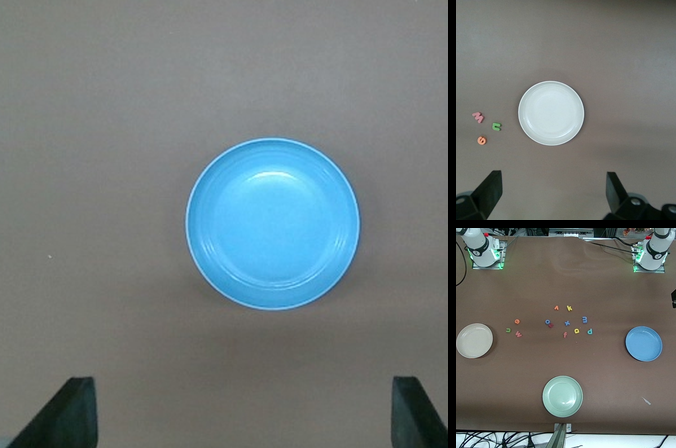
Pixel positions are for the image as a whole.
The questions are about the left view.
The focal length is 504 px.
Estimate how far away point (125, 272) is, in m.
0.602
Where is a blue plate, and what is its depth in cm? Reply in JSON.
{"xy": [271, 222], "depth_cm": 58.8}
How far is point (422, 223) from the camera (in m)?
0.593
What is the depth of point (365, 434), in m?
0.613
